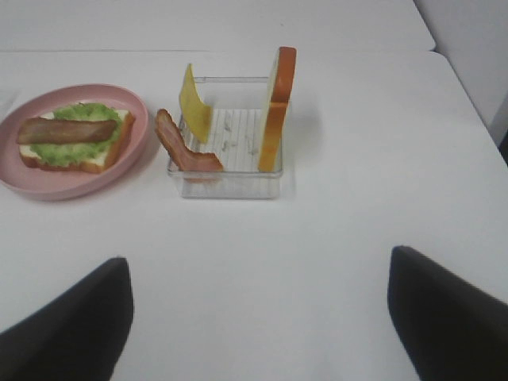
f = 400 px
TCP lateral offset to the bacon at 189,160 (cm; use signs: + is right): -6.9
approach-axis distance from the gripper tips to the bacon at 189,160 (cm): 34.2
